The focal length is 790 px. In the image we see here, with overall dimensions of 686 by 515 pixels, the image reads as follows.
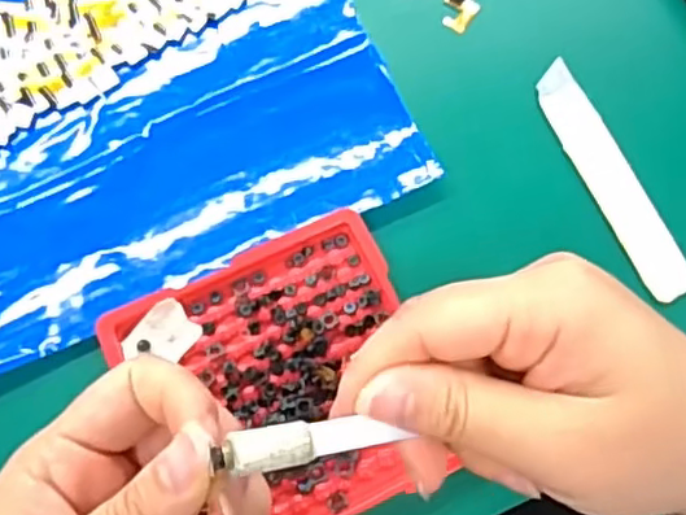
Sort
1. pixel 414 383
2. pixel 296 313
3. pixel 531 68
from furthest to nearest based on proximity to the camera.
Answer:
pixel 531 68, pixel 296 313, pixel 414 383

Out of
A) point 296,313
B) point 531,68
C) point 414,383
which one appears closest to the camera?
point 414,383

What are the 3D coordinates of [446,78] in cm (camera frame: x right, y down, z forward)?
(4.3, -7.3, 31.7)

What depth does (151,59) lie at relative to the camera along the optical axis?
0.320 metres

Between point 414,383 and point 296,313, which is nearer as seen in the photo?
point 414,383

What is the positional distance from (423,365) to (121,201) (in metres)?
0.153

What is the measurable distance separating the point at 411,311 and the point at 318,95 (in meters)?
0.137

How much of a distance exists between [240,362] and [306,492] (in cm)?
4.9

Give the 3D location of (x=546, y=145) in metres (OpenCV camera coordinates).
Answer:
(0.081, -0.044, 0.307)

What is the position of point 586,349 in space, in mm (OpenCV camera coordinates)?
(61, 23, 193)

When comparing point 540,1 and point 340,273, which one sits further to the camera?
point 540,1

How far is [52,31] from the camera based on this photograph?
0.321m

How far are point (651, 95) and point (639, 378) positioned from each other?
0.532 feet

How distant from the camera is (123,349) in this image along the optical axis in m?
0.281

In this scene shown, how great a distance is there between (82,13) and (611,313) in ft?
0.798

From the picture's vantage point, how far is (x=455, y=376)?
0.205 meters

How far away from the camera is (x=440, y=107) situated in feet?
1.023

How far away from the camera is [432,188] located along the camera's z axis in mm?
302

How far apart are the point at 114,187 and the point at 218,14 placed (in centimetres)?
8.3

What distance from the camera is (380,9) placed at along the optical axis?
1.070 feet

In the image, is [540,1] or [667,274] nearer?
[667,274]

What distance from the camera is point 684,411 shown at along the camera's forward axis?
0.632 feet

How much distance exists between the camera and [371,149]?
1.011ft
